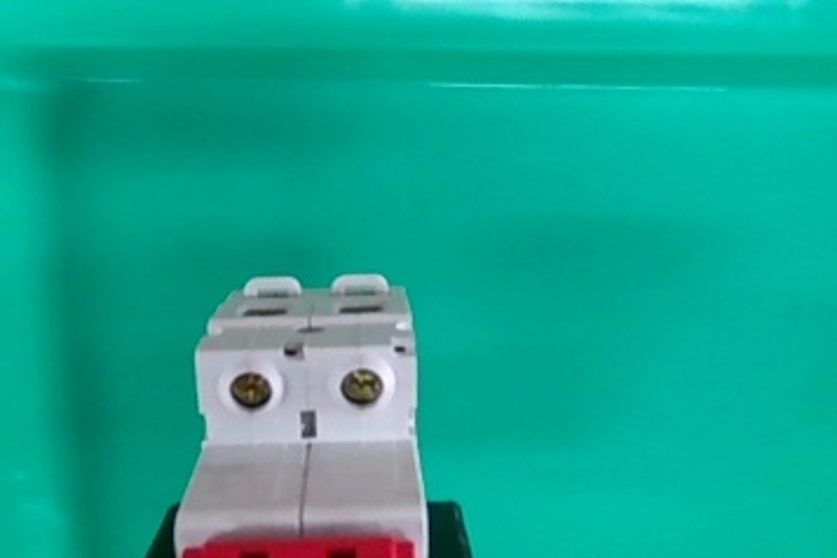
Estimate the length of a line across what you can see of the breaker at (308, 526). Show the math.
Physical size ≈ 3.6 cm
Opposite edges: (174, 533), (425, 521)
Size in pixels = √((425 - 174)² + (533 - 521)²) = 251 px
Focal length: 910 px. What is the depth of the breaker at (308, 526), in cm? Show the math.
Distance = focal length · physical size / size in pixels = 910 · 3.6 / 251 = 13.1 cm
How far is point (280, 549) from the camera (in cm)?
12.8
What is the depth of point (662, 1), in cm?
20.8
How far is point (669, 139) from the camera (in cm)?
23.6
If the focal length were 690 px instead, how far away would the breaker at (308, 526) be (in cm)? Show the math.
Distance = focal length · physical size / size in pixels = 690 · 3.6 / 251 = 9.9 cm
